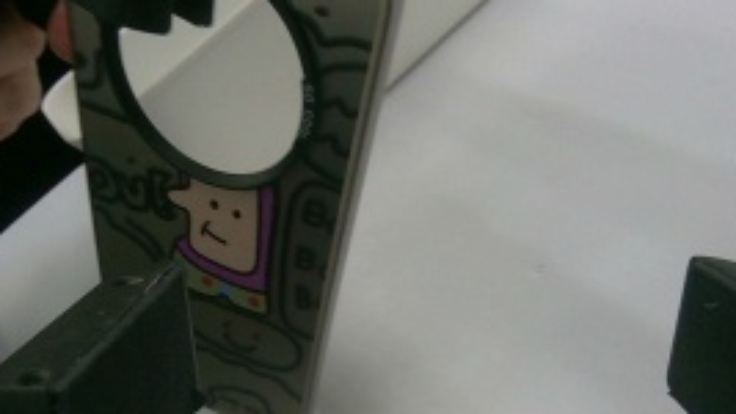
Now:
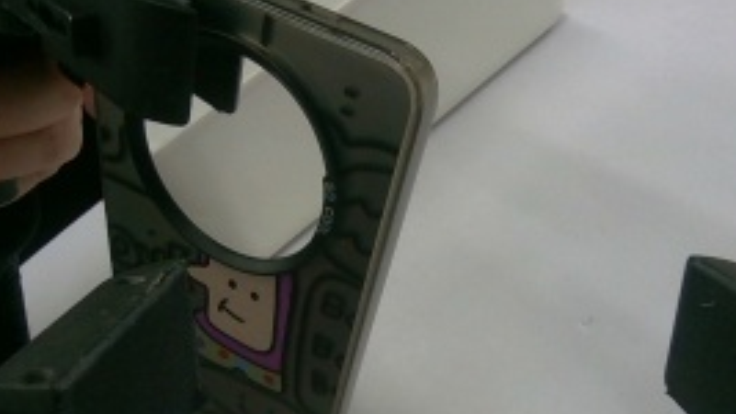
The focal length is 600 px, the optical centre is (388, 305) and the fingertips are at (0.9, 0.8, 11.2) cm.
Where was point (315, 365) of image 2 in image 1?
[299, 280]
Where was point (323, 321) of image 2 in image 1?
[306, 231]
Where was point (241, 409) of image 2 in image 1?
[226, 339]
